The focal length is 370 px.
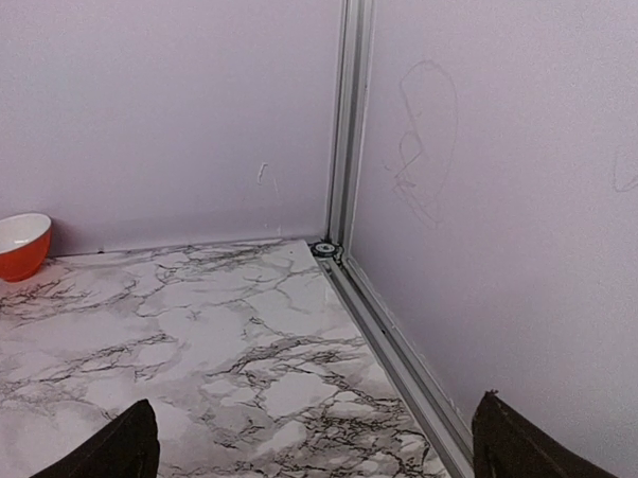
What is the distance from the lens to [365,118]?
455mm

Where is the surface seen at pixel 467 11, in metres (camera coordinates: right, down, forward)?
(0.124, -0.188, 0.246)

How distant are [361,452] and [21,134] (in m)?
0.517

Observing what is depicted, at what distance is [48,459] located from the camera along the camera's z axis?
6.65 inches

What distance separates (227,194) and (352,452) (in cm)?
36.4

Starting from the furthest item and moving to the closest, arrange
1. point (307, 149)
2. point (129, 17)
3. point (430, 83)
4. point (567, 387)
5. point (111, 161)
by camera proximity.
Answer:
point (307, 149) → point (111, 161) → point (129, 17) → point (430, 83) → point (567, 387)

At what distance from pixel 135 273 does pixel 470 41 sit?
41.6 centimetres

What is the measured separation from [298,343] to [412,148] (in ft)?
0.729

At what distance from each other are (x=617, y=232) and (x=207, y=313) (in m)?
0.339

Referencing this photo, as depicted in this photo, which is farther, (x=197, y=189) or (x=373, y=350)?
(x=197, y=189)

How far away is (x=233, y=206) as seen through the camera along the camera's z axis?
1.609 feet

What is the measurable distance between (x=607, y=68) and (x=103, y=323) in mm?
440

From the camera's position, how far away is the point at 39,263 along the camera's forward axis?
1.179 ft

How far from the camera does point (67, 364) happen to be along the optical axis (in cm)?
25.1

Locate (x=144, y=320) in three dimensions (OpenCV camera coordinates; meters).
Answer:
(-0.167, 0.078, 0.318)

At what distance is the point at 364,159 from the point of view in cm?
47.5

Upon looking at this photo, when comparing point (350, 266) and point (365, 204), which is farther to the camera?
point (350, 266)

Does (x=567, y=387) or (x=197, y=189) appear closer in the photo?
(x=567, y=387)

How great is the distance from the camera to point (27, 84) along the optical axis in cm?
32.9

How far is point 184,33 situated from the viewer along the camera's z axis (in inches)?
14.72

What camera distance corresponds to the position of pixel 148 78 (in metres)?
0.384

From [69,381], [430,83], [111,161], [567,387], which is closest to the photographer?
[567,387]

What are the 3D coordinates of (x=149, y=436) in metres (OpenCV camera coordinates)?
(-0.048, 0.056, 0.086)
